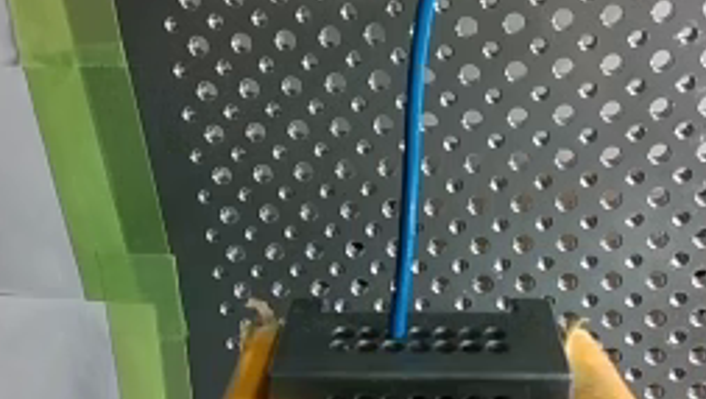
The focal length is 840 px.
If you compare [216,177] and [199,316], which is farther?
[199,316]

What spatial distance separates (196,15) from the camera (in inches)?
14.91

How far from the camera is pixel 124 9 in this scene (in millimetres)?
384

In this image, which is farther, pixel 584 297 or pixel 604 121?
pixel 584 297

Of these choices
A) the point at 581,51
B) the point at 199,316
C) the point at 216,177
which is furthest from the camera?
the point at 199,316

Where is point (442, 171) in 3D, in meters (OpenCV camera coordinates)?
(0.041, -0.013, 0.381)

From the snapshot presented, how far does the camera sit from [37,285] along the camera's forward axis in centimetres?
44.3

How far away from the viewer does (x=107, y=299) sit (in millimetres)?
437

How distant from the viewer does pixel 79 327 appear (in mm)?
447

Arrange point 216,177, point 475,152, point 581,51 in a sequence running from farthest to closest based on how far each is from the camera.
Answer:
1. point 216,177
2. point 475,152
3. point 581,51

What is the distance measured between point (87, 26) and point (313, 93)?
0.105m

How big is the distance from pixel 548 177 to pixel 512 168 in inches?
0.69

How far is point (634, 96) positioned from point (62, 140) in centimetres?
26.4

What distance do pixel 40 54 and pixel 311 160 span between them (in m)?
0.132

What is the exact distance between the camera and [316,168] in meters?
0.392

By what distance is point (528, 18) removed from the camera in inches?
13.88

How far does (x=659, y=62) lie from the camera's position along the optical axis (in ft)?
1.151

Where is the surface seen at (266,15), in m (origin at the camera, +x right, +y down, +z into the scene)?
(-0.037, -0.080, 0.373)

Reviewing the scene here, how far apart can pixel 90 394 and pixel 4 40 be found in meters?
0.189

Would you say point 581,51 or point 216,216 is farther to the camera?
point 216,216

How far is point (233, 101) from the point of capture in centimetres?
38.9

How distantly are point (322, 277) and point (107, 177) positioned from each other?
0.372 feet

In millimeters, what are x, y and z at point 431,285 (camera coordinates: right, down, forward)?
(38, 42, 401)
